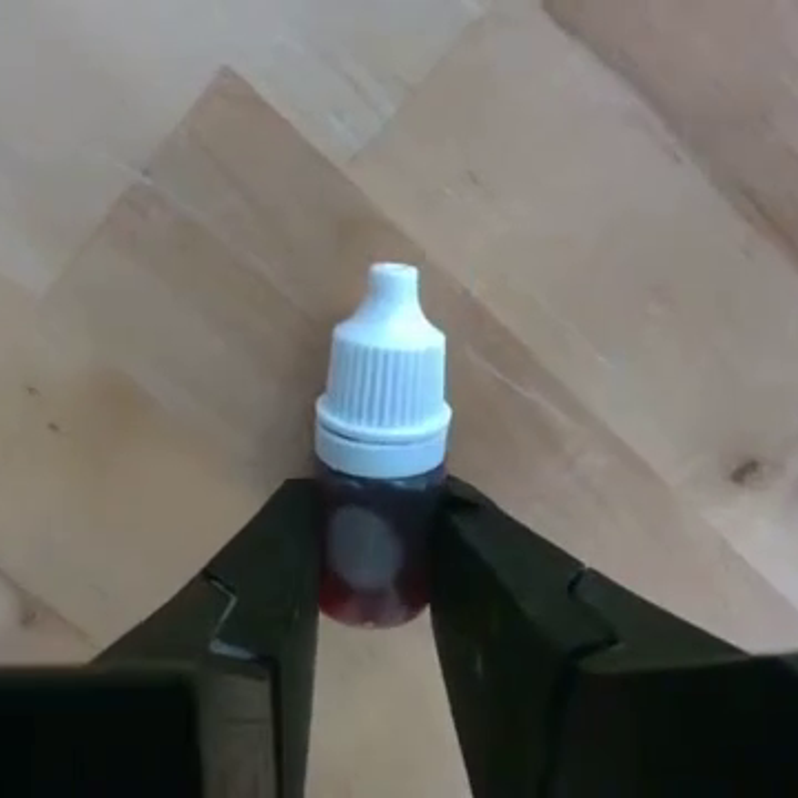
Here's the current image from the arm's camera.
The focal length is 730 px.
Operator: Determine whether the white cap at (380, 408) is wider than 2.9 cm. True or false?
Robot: False
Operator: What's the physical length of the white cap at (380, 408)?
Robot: Around 0.026 m
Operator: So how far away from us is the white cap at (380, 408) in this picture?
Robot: Around 0.089 m
